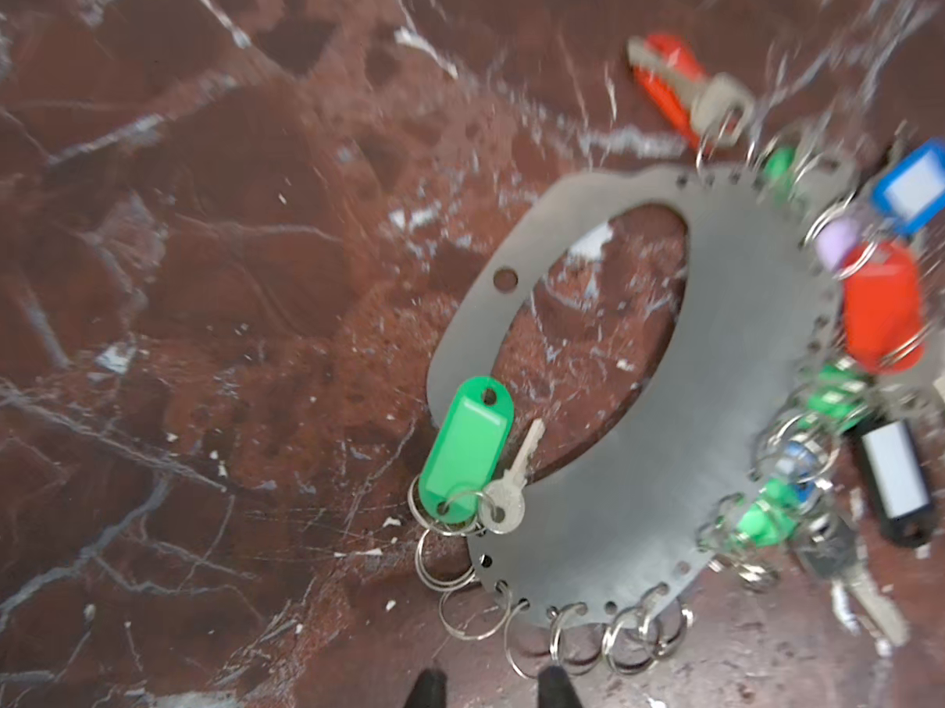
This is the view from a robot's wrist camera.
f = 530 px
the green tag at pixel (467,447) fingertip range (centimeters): 9.0
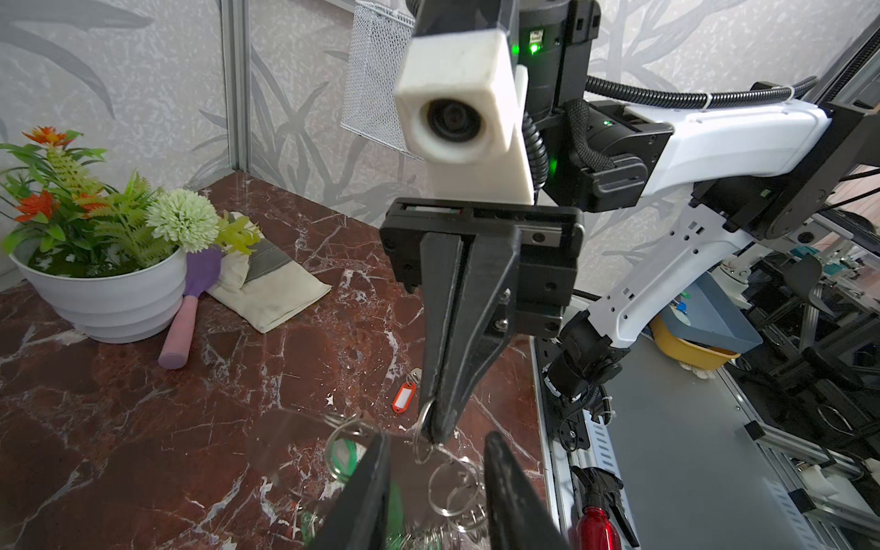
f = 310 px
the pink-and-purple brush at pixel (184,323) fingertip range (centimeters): 43.1
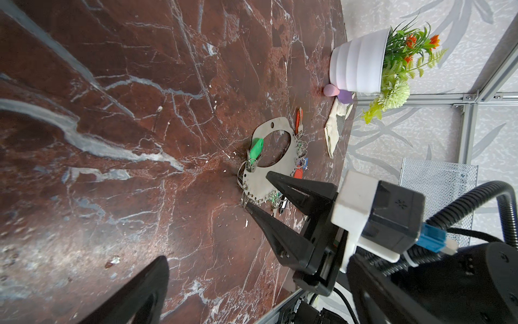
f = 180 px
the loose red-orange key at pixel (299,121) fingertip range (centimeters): 30.8
